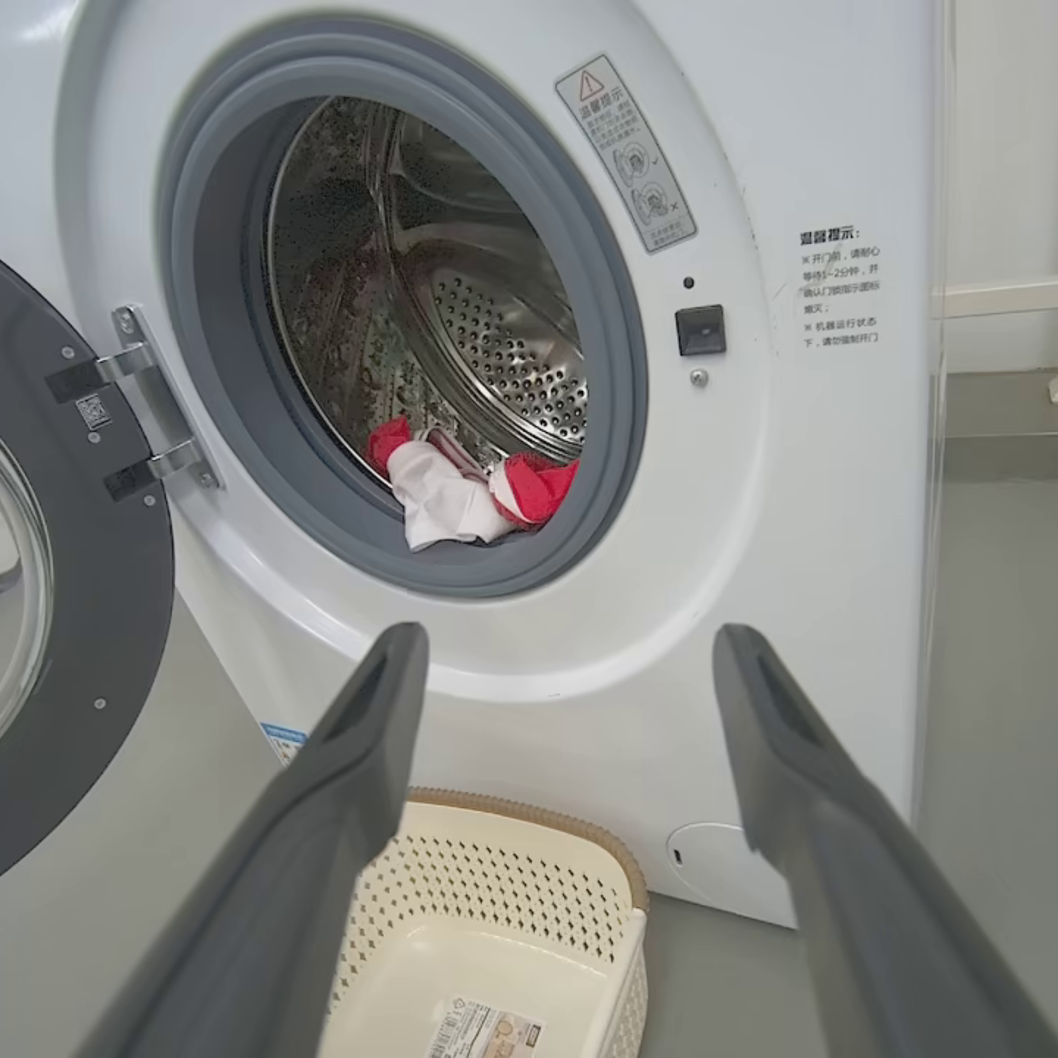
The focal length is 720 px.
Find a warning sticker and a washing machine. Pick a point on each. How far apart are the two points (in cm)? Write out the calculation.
Warning sticker: at (597, 97), depth ≈ 29.0 cm
Washing machine: at (15, 453), depth ≈ 42.3 cm
Difference in the image plane ≈ 36.4 cm
Depth difference = 42.3 − 29.0 = 13.3 cm
Distance = √(difference in the image plane² + depth difference²) = √(36.4² + 13.3²) = 38.8 cm
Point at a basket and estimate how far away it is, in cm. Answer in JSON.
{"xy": [492, 960], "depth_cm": 53.6}
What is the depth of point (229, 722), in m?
0.88
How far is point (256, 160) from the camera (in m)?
0.40
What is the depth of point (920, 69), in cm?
23.2
